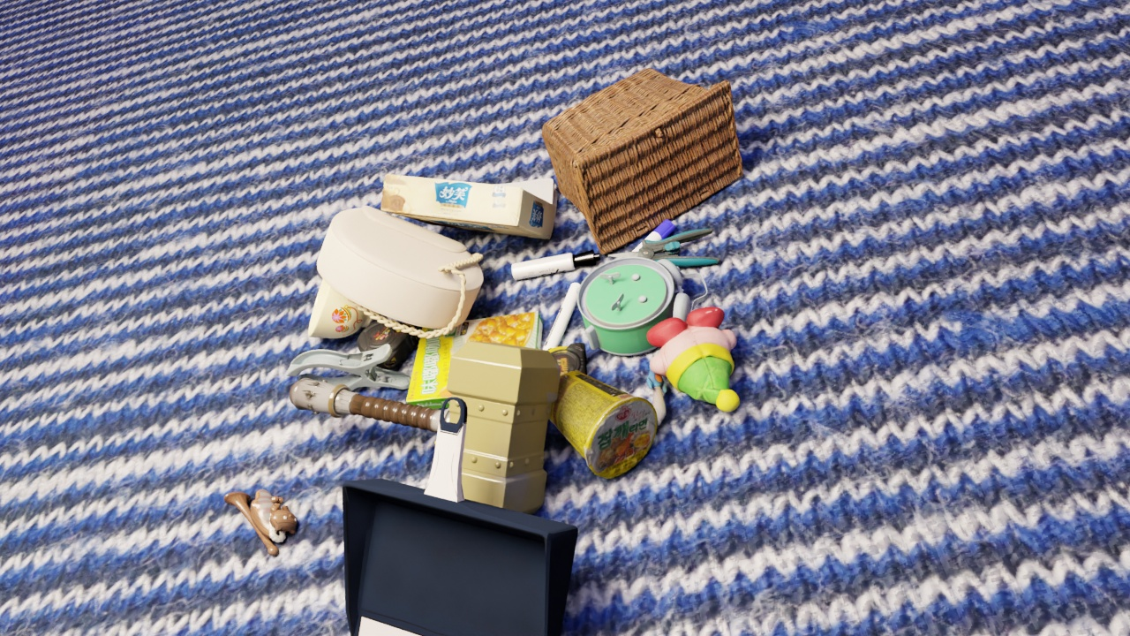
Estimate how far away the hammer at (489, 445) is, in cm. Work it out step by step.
Opposite edges: (290, 399), (546, 433)
Real size across the line of sight: about 29.8 cm
Size in the image = sqrt((546 - 290)^2 + (433 - 399)^2) = 258 px
Focal length: about 810 px
Distance from the camera = focal length * real size / size in the image = 810 * 29.8 / 258 = 93.6 cm
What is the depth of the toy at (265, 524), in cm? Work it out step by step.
Opposite edges: (227, 493), (278, 554)
Real size across the line of sight: about 9.5 cm
Size in the image = sqrt((278 - 227)^2 + (554 - 493)^2) = 80 px
Distance from the camera = focal length * real size / size in the image = 810 * 9.5 / 80 = 96.2 cm
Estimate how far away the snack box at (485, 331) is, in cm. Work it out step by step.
Opposite edges: (406, 398), (541, 319)
Real size across the line of sight: about 20.6 cm
Size in the image = sqrt((541 - 406)^2 + (398 - 319)^2) = 156 px
Distance from the camera = focal length * real size / size in the image = 810 * 20.6 / 156 = 107.0 cm
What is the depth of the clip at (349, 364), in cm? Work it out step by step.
Opposite edges: (285, 374), (408, 374)
Real size across the line of sight: about 16.4 cm
Size in the image = 408 - 285 = 123 px
Distance from the camera = focal length * real size / size in the image = 810 * 16.4 / 123 = 108.0 cm
